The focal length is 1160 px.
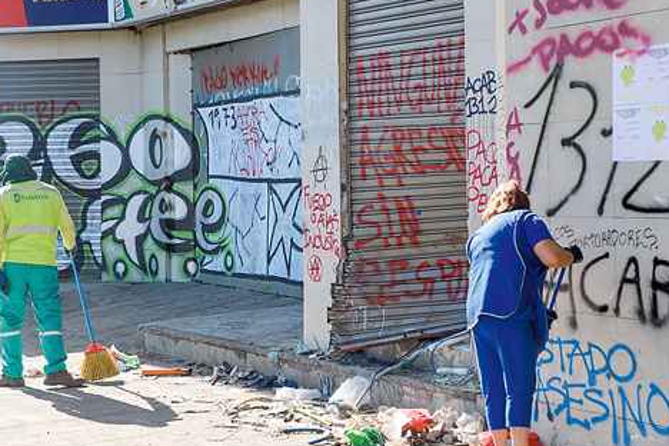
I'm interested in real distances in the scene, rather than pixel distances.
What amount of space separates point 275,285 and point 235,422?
5.86 meters

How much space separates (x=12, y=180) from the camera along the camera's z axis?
9.65 metres

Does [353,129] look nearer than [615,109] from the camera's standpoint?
No

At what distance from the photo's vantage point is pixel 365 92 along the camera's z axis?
9.38m

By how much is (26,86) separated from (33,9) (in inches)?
44.9

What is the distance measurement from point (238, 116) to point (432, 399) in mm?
7404

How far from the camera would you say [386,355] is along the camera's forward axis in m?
8.90

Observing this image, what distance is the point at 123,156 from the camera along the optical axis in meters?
16.2

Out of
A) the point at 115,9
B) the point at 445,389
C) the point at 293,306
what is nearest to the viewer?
the point at 445,389

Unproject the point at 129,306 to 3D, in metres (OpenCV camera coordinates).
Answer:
(-2.49, 1.01, 14.06)

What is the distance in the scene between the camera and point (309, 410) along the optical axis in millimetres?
8202

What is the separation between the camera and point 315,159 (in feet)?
31.9

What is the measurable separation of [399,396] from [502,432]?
5.75 ft

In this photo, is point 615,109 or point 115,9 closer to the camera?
point 615,109

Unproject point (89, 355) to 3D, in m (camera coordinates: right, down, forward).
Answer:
(-2.00, 1.08, 9.46)

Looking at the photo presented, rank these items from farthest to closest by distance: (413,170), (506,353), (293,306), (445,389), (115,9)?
(115,9)
(293,306)
(413,170)
(445,389)
(506,353)

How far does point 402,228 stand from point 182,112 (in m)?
7.10

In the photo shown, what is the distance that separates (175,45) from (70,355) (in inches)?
226

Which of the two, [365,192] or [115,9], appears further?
[115,9]

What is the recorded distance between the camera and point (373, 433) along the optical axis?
7.27 metres

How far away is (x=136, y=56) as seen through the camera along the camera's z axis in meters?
16.2

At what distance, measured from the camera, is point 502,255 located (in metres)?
6.30

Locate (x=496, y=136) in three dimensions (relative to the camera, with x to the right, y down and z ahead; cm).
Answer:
(112, -60, 805)
